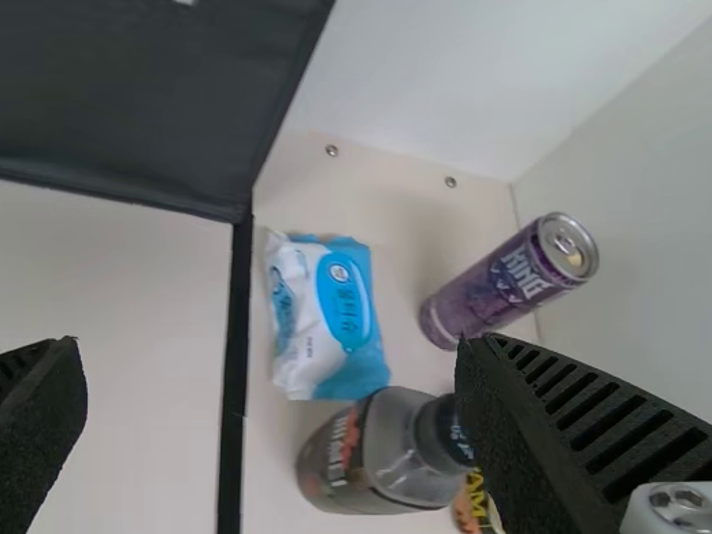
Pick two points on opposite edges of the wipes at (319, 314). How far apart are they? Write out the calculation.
Physical size ~ 8.0 cm
Edges: (272, 319), (373, 310)
Size in pixels = sqrt((373 - 272)**2 + (319 - 310)**2) = 101 px
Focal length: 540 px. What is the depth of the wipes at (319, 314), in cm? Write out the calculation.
Depth = focal length * physical size / size in pixels = 540 * 8.0 / 101 = 42.8 cm
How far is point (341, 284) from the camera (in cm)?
41.0
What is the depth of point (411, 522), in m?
0.418
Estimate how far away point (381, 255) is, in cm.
51.1
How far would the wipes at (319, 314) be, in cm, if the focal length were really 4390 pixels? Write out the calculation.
Depth = focal length * physical size / size in pixels = 4390 * 8.0 / 101 = 347.7 cm
